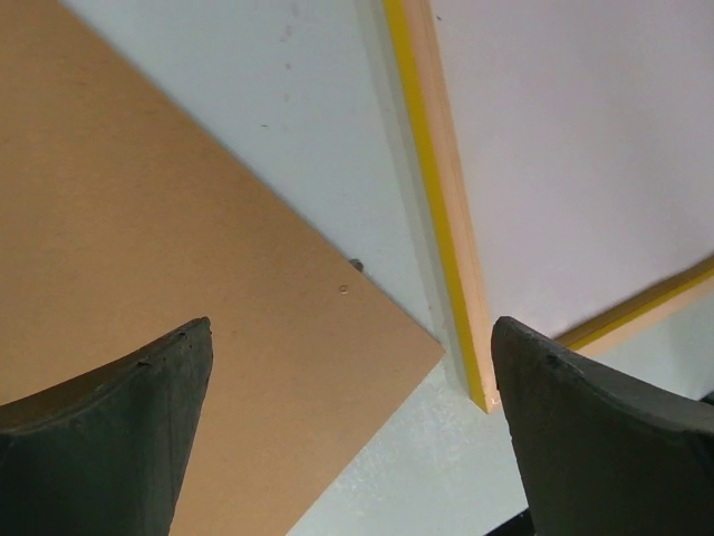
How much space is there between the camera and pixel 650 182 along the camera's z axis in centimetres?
36.0

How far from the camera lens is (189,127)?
232 millimetres

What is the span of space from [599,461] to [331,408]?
241 mm

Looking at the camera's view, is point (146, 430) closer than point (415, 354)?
Yes

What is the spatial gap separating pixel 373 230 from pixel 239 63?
116 mm

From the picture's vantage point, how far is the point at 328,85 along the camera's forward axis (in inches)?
9.97

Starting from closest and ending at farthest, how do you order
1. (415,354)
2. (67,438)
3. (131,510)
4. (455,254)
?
(67,438), (131,510), (455,254), (415,354)

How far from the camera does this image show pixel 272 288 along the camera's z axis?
27.2 cm

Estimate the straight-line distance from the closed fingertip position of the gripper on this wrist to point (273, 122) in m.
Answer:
0.143

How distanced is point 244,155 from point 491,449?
296 mm

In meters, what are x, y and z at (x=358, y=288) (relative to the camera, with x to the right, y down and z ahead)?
(0.001, 0.013, 0.293)

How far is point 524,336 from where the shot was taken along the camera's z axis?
125mm

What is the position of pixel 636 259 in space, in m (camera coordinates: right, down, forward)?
(0.222, -0.007, 0.379)

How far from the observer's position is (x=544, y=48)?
29.2cm

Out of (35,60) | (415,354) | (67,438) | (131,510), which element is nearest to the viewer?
(67,438)

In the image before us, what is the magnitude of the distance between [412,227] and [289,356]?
0.109 meters

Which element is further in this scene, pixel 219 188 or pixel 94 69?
pixel 219 188

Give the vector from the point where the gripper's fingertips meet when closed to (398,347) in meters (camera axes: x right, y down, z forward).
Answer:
(0.030, 0.033, 0.169)

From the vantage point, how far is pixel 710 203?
39.2 centimetres

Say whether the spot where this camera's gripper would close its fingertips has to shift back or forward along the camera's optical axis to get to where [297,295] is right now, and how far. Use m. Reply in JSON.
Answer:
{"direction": "forward", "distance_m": 0.130}

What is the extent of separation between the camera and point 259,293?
0.270 metres

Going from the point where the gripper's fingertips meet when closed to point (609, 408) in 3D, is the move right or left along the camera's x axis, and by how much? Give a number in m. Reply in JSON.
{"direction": "right", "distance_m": 0.045}

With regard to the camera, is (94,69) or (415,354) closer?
(94,69)

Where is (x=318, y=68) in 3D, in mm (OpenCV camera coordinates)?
(-20, -103, 249)

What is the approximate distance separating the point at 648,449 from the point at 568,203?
11.61 inches

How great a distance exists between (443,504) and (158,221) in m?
0.307

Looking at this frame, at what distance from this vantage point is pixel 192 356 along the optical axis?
13.3 centimetres
